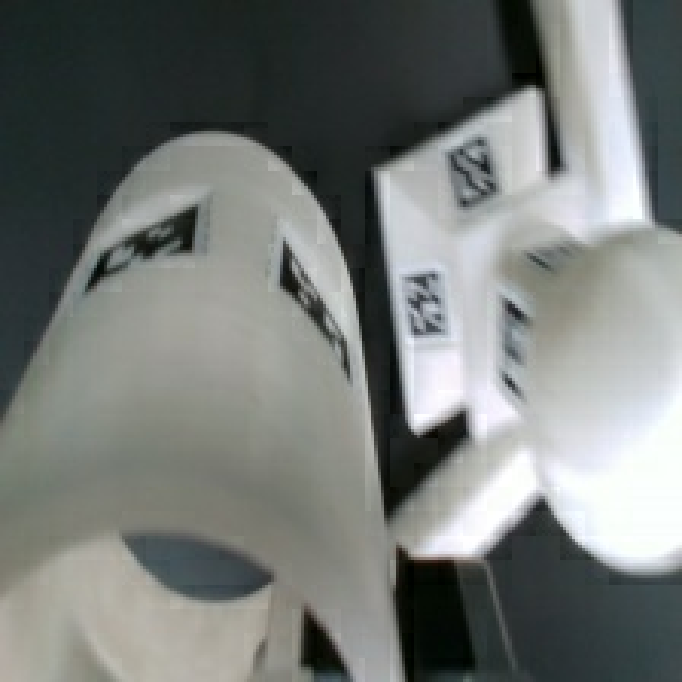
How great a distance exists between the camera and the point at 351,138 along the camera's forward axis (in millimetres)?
237

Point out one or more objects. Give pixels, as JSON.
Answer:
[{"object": "shade", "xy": [214, 397]}, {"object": "blurred bulb", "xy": [610, 382]}]

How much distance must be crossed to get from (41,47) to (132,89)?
0.04 m

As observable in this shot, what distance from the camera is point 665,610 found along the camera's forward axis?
313 millimetres

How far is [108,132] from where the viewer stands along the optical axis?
21.7 centimetres

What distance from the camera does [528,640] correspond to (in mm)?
298

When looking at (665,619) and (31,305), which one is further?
(665,619)

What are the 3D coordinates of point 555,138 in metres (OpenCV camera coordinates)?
(0.109, -0.058, 0.251)

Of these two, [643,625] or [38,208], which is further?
[643,625]

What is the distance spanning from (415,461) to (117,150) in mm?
172

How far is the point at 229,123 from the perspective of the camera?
0.23 meters

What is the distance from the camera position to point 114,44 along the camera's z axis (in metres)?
0.21

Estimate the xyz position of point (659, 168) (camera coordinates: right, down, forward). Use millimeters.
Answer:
(174, -52, 269)

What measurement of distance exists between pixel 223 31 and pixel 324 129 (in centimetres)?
5.2

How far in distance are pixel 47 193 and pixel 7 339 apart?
0.04m

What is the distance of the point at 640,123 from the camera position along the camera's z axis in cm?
26.2

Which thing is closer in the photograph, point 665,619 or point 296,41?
point 296,41

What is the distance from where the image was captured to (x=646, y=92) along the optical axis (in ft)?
0.85
